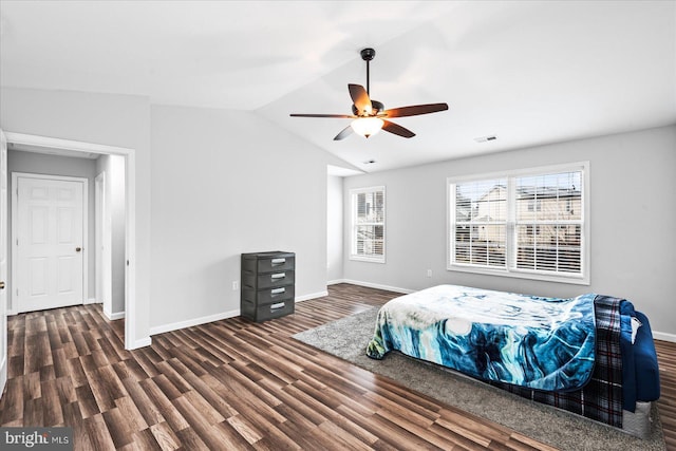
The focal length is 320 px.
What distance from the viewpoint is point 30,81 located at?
2695mm

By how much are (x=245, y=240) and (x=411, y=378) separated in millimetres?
2984

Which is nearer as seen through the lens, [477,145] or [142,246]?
[142,246]

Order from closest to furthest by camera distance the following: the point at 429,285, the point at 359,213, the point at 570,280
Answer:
the point at 570,280 → the point at 429,285 → the point at 359,213

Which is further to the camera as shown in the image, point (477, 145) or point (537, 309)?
point (477, 145)

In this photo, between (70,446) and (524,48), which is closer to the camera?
(70,446)

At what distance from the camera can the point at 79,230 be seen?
5152mm

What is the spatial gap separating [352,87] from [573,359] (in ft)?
7.91

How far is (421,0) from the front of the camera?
2285 mm

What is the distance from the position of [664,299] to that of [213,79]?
214 inches

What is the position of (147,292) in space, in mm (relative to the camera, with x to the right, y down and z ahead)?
(-2091, 730, 3510)

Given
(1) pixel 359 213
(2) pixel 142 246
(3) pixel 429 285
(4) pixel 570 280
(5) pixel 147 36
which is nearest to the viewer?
(5) pixel 147 36

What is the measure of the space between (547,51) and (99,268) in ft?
21.5

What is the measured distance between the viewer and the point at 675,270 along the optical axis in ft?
11.4

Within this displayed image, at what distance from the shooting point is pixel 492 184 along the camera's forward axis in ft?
16.1

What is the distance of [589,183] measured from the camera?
13.1 feet

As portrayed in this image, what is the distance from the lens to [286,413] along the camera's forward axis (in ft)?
7.30

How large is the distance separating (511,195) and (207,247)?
4367mm

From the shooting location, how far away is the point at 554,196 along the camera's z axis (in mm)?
4312

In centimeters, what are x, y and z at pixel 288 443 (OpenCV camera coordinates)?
(-30, 131, 193)

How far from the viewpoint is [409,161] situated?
5.58m

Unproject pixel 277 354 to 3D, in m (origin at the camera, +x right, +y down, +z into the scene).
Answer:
(-0.61, 1.30, 3.23)

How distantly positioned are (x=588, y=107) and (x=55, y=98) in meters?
5.23
